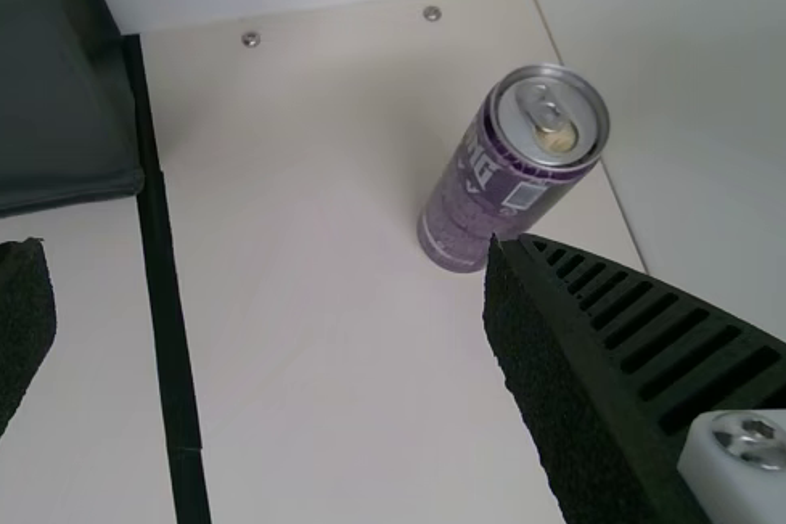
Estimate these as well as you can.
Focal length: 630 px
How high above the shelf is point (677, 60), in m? Its height is 0.095 m.
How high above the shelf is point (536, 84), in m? It's 0.151 m up.
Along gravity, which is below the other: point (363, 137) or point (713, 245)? Point (363, 137) is lower.
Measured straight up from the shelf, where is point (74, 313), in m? Its height is 0.000 m.
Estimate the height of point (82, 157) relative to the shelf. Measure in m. It's 0.039 m up.
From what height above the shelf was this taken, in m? The camera is at 0.385 m.
